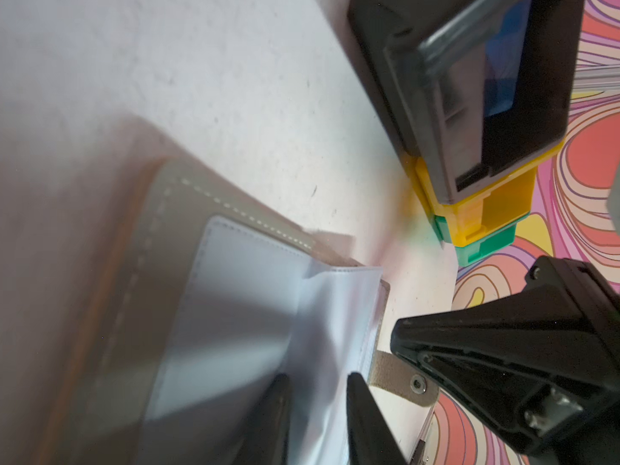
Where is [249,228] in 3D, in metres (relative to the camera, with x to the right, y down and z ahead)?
(-0.015, -0.001, 0.072)

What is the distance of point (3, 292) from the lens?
0.039 meters

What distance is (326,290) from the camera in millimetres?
106

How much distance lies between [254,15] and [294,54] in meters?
0.015

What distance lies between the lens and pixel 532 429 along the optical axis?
13.4cm

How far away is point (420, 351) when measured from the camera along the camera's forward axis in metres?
0.153

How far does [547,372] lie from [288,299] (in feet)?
0.397

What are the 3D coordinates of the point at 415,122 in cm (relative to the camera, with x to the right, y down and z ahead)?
(3.7, -3.5, 9.7)

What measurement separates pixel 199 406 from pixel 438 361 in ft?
0.437

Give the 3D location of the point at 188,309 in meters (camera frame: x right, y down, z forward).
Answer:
(-0.026, 0.015, 0.062)

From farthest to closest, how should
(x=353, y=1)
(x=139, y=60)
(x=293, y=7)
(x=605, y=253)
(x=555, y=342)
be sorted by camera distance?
(x=605, y=253), (x=555, y=342), (x=353, y=1), (x=293, y=7), (x=139, y=60)

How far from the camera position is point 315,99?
85 millimetres

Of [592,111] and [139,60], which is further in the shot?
[592,111]

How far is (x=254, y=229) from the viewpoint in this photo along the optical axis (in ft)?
0.242

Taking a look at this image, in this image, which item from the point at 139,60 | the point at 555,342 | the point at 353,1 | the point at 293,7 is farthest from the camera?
the point at 555,342

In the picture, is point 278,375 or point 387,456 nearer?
point 387,456

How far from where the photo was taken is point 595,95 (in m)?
0.625

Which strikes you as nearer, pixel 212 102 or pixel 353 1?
pixel 212 102

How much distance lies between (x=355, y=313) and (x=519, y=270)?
0.696m

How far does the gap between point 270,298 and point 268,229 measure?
2.0 centimetres

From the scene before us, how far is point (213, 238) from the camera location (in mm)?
64

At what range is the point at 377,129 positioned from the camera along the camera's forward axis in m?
0.133

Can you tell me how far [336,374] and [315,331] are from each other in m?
0.026
